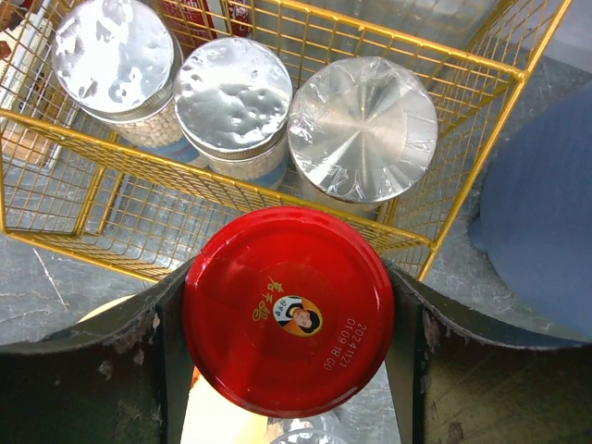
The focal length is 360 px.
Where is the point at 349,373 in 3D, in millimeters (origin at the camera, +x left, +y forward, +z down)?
(-17, 109, 45)

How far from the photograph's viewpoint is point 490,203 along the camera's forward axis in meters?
0.302

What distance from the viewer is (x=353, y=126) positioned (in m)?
0.162

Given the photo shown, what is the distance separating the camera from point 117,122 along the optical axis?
0.168 m

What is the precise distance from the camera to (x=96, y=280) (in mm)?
342

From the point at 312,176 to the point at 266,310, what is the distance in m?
0.071

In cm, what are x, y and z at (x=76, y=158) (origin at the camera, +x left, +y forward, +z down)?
(21.4, 35.1, -6.3)

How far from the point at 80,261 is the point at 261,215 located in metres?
0.305

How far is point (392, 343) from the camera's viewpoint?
4.74 inches

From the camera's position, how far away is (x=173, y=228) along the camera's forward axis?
34.7 cm

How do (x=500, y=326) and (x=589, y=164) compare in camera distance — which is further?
(x=589, y=164)

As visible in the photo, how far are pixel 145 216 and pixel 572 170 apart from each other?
336 millimetres

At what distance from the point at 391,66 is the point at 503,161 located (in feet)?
0.610

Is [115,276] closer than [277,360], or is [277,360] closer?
[277,360]

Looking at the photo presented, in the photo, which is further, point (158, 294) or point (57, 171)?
point (57, 171)

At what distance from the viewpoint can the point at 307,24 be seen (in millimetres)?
163

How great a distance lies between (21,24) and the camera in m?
0.303
